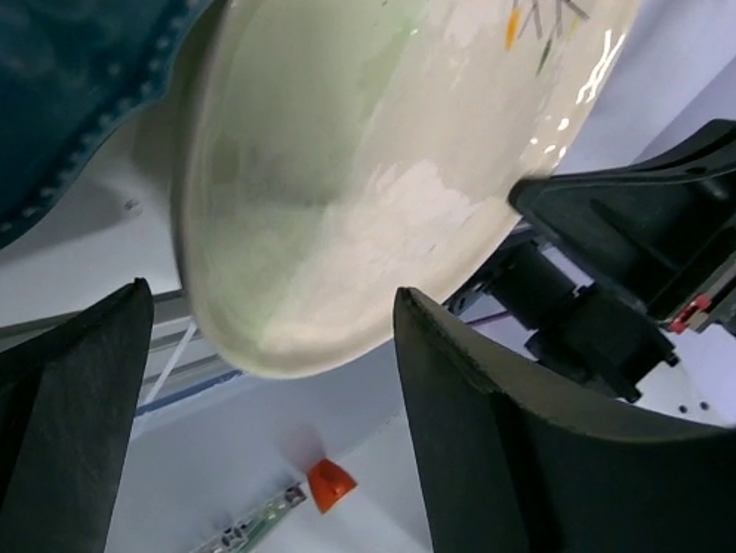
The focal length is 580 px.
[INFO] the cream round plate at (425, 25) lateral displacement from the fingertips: Right: 44 mm.
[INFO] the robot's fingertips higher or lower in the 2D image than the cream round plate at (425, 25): Lower.
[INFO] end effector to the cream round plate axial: 75 mm.
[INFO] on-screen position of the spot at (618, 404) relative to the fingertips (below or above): Below.
